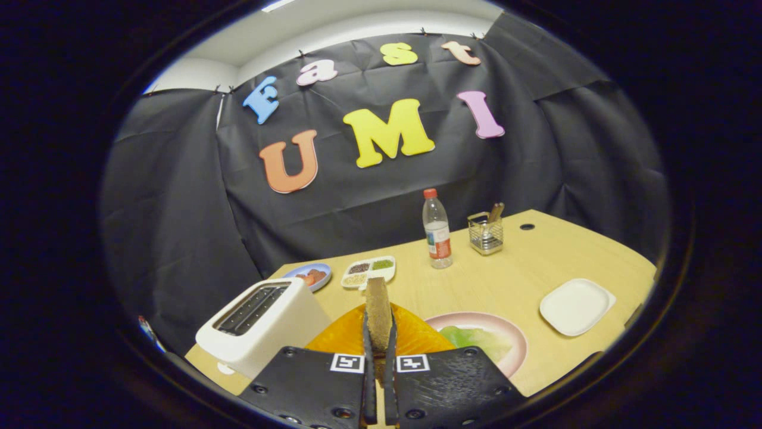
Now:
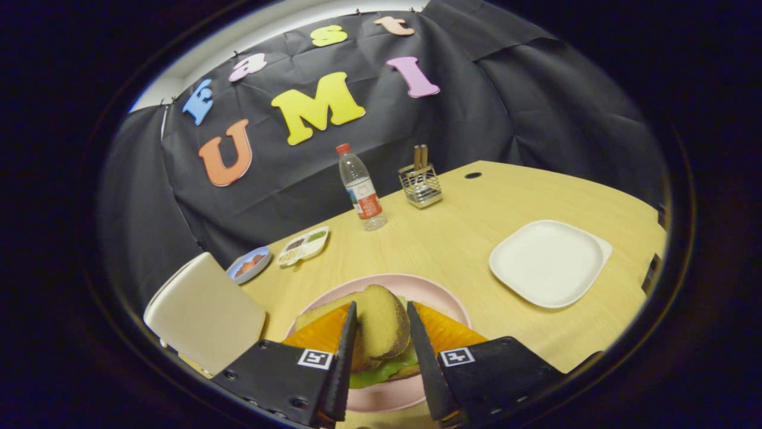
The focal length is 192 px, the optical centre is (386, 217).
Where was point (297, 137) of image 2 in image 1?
[366, 160]
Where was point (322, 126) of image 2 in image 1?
[393, 154]
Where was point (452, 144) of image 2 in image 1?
[509, 188]
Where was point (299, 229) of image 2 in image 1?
[355, 250]
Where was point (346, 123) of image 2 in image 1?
[416, 154]
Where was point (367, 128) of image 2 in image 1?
[434, 164]
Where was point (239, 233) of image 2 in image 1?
[290, 241]
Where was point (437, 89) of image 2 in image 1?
[502, 131]
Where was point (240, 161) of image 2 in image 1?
[304, 172]
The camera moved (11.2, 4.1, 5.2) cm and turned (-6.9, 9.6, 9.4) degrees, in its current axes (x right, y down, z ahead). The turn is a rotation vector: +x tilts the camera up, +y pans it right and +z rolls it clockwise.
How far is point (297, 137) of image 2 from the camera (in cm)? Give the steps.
Match in image 1: (366, 160)
Lens distortion: too large to triangulate
Depth ~ 67.5 cm
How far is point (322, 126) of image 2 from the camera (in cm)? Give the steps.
Match in image 1: (393, 154)
Lens distortion: too large to triangulate
Depth ~ 68.5 cm
